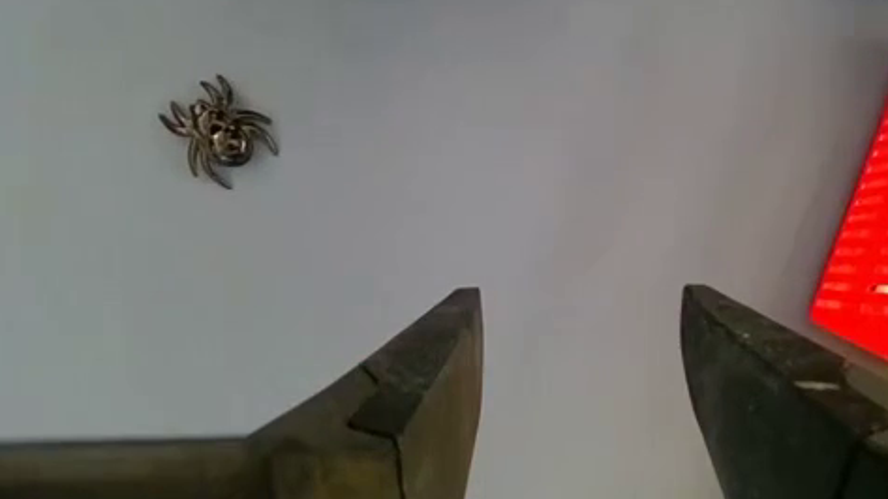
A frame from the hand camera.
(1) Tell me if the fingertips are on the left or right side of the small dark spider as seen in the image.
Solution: right
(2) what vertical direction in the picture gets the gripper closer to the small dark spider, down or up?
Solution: up
